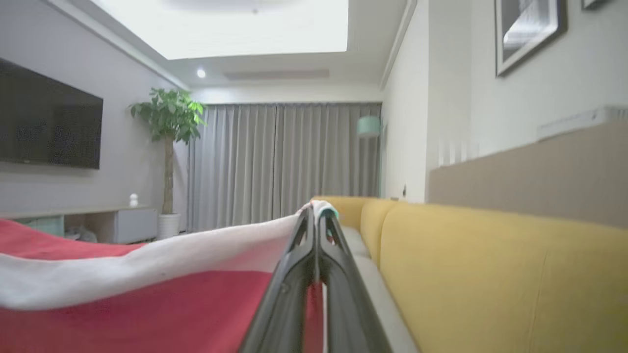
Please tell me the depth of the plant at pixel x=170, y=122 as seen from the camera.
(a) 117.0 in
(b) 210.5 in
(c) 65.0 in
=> a
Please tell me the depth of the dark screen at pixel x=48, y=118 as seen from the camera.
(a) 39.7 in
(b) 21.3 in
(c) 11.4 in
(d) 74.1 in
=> d
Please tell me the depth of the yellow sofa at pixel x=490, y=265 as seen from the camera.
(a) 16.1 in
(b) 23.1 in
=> a
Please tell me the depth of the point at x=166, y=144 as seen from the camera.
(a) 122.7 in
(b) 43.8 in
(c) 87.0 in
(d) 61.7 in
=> a
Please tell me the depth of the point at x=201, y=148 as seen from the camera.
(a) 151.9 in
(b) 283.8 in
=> a
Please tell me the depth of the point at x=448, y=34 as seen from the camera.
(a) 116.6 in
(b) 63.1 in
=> b
